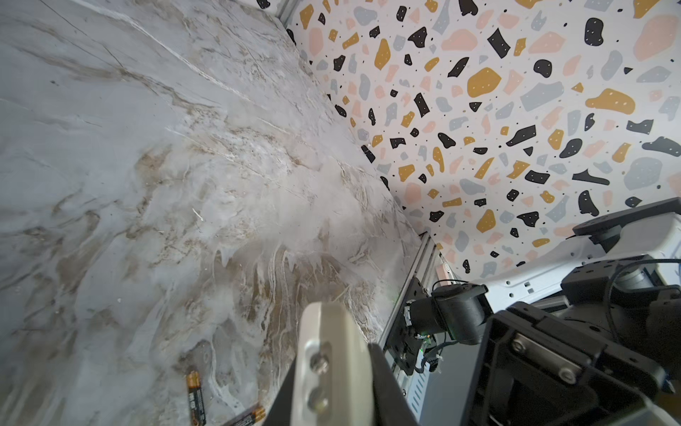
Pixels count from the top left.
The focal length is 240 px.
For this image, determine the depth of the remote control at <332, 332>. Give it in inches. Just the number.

2.7

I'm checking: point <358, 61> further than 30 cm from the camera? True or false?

true

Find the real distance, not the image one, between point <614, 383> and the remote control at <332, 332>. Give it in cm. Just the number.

13.8

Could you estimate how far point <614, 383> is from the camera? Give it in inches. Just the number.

4.2

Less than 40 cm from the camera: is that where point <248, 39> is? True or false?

false

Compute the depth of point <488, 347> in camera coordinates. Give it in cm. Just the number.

13.9

